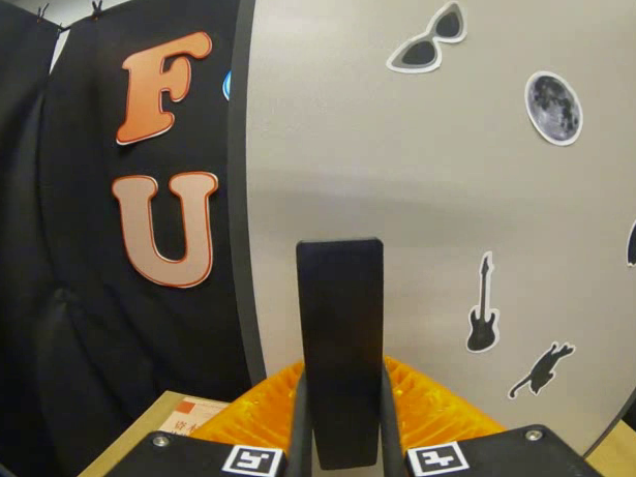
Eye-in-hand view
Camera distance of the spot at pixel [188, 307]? 77.9cm.
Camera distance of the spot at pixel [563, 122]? 13.6cm.
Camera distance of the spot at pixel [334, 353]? 12.1cm.
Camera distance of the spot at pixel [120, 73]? 69.9cm.
